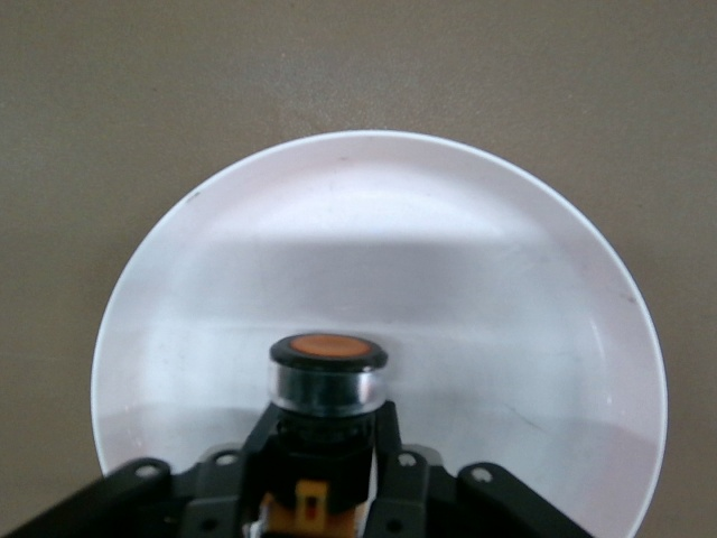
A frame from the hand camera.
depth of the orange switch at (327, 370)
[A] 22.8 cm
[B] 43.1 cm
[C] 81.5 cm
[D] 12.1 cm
D
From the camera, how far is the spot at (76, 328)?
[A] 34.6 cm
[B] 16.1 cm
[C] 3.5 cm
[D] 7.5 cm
B
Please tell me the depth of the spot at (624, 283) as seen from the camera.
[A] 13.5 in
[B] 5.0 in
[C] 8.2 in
B
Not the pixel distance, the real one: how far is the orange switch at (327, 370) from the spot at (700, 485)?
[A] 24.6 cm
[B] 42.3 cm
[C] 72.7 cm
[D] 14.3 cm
D
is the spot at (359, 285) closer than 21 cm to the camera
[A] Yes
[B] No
A
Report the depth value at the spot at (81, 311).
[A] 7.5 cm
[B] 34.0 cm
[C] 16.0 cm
C
